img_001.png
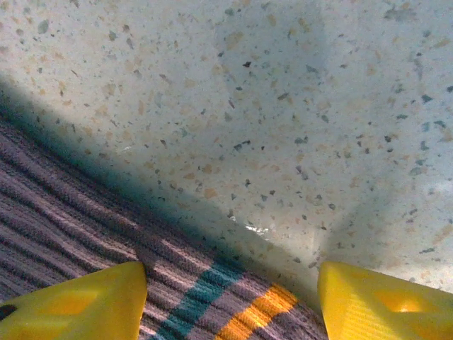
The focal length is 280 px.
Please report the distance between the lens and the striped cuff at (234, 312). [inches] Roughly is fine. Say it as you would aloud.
four inches

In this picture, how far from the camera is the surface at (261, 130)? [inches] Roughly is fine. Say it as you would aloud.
three inches

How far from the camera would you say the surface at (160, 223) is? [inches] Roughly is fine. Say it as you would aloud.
four inches

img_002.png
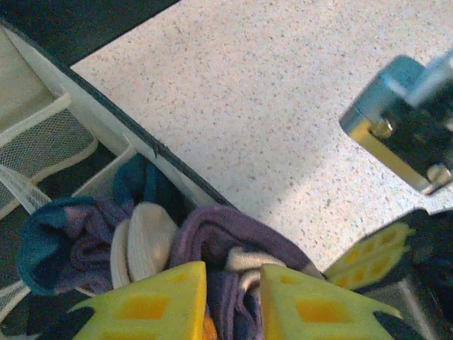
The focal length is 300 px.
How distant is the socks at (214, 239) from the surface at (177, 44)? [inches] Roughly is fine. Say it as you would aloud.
ten inches

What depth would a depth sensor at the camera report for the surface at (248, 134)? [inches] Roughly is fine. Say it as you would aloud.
twelve inches

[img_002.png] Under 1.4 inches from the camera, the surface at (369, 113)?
no

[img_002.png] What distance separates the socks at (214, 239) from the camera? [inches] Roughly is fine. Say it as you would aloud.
six inches

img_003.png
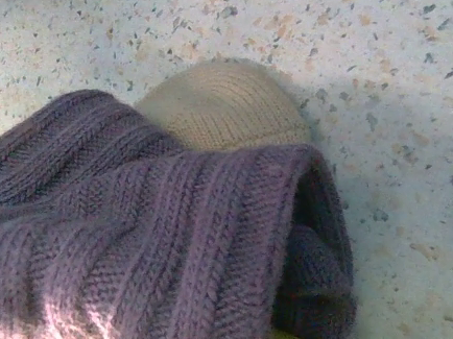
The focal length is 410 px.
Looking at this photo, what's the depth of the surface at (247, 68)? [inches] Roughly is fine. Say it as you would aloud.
five inches

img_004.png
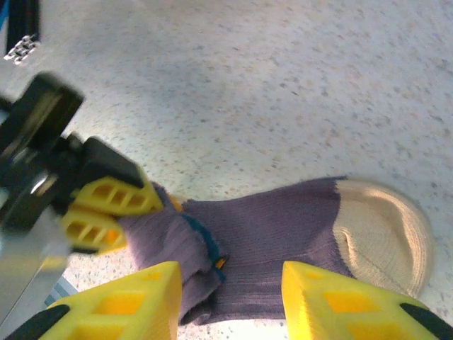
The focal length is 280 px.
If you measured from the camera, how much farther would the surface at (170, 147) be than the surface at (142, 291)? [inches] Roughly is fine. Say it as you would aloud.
seven inches

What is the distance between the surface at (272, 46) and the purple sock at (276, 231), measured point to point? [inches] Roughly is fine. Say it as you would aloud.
six inches

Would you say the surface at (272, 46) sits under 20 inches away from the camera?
yes

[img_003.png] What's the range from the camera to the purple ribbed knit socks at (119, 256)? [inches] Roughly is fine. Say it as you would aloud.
three inches

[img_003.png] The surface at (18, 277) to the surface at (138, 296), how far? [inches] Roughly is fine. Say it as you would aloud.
one inch

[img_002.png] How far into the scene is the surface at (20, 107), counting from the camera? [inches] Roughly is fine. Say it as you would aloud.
nine inches

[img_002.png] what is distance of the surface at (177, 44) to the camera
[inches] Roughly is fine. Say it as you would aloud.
thirteen inches

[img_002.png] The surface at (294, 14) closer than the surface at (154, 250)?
no

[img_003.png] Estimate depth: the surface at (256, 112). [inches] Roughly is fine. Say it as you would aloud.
four inches

